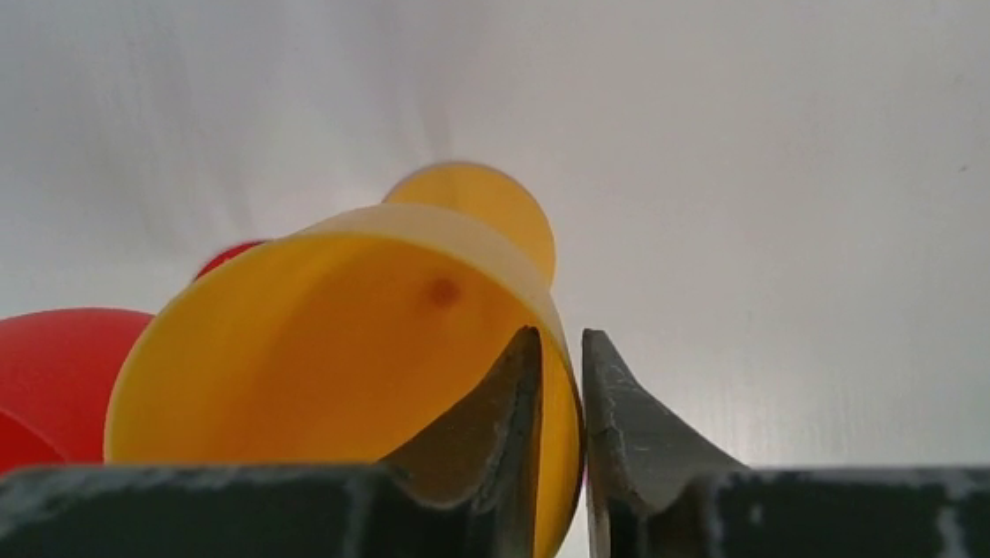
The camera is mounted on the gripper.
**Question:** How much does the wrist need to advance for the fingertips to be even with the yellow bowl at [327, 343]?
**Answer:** The yellow bowl at [327, 343]: 1.7 cm.

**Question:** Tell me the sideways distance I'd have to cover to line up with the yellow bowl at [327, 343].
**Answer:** 6.1 cm to the left, approximately.

